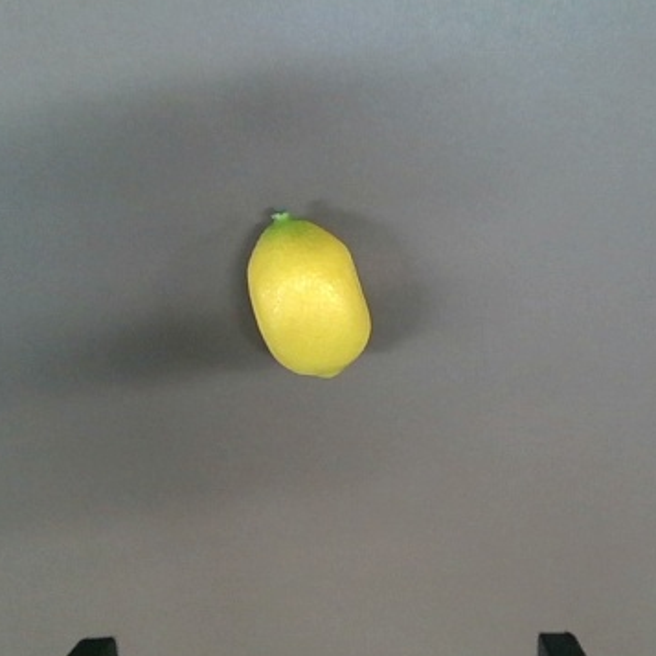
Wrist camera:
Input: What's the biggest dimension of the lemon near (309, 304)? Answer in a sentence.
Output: I make the lemon near (309, 304) about 3.6 inches.
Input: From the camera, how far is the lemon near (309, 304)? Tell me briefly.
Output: 14.3 inches.
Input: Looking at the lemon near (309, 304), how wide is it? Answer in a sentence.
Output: It measures about 2.3 inches.
